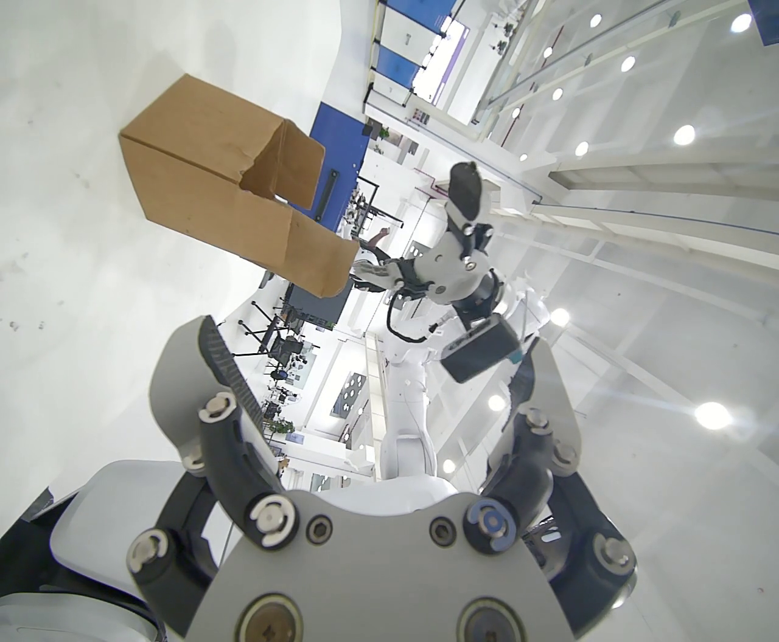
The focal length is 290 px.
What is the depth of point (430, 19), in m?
3.662
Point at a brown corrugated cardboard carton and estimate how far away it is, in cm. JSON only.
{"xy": [209, 159], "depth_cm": 18.5}
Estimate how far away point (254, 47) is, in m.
0.282
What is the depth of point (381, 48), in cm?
448.7
